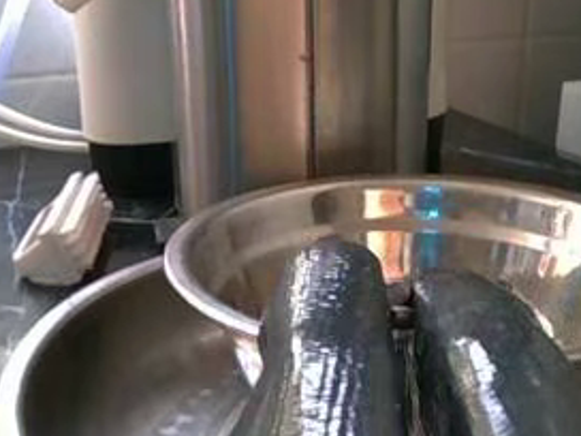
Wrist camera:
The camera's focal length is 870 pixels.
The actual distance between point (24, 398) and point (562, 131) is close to 492 mm.
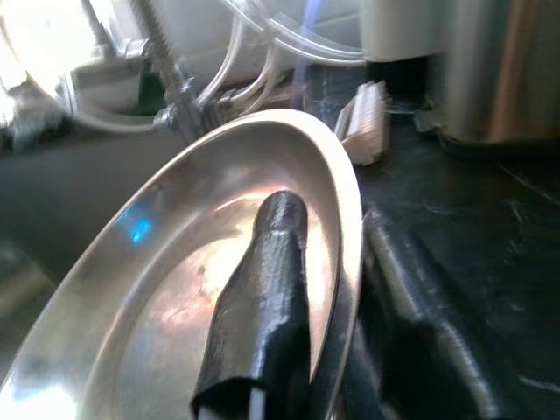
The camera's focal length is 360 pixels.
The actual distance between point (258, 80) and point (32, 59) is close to 303 mm.
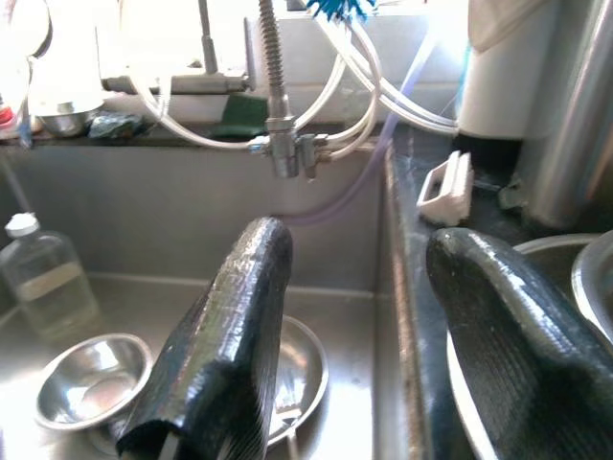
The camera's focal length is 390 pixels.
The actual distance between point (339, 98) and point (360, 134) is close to 118 mm.
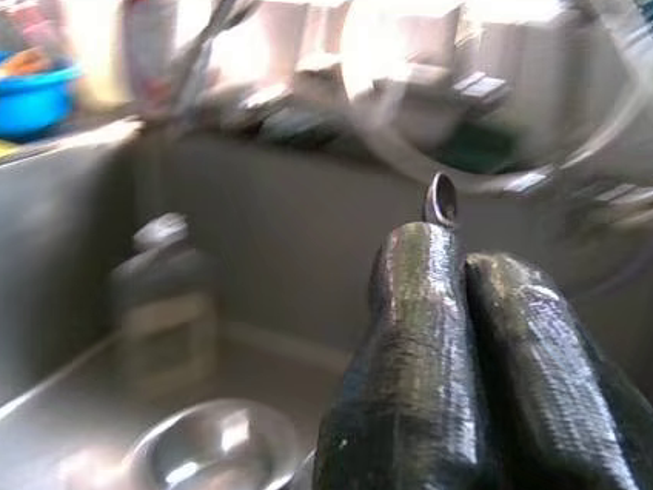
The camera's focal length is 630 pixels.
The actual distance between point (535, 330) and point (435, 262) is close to 17 mm.
